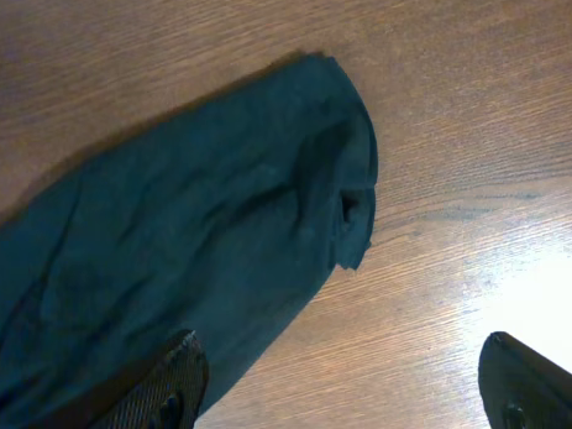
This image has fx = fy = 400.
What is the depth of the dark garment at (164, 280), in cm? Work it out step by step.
Actual size ~ 21.2 cm
Edges: (100, 155), (222, 394)
Apparent size = sqrt((222 - 100)**2 + (394 - 155)**2) = 268 px
Depth = focal length * actual size / apparent size = 400 * 21.2 / 268 = 31.6 cm
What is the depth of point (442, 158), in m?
0.309
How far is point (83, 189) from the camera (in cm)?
30.8
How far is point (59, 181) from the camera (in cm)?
31.1
